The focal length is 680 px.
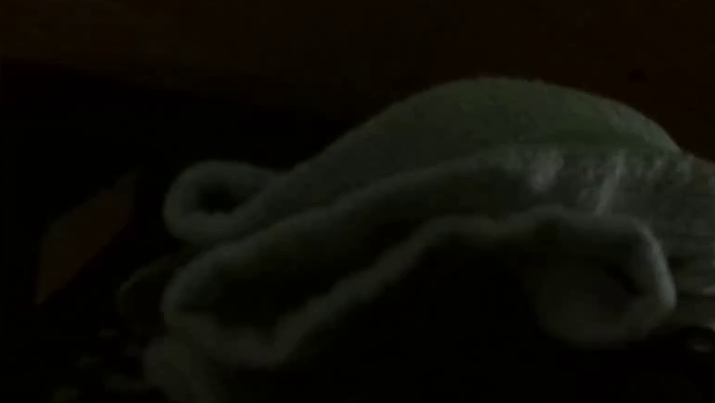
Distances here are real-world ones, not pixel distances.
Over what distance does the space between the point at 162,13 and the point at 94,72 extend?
0.034 metres

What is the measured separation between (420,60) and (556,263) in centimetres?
14.5

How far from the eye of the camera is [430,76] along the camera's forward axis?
0.833ft

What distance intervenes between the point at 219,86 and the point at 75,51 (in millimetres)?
55

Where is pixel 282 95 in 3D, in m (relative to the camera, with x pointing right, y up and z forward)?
(-0.028, 0.040, 0.258)

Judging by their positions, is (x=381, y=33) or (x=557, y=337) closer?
(x=557, y=337)

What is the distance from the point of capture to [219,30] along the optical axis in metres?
0.254

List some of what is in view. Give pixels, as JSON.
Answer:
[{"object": "folded towel", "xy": [533, 123]}]

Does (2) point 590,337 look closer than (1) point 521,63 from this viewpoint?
Yes

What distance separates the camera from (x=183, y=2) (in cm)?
25.3

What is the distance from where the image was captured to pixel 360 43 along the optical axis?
0.829ft

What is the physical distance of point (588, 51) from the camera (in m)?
0.249

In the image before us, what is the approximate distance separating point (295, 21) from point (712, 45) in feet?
0.511

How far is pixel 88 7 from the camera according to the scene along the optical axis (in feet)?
0.835

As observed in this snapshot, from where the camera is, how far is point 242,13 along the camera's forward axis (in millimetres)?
252

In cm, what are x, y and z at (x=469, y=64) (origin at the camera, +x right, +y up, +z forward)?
(4.2, 5.2, 25.2)

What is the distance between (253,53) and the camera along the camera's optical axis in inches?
10.05
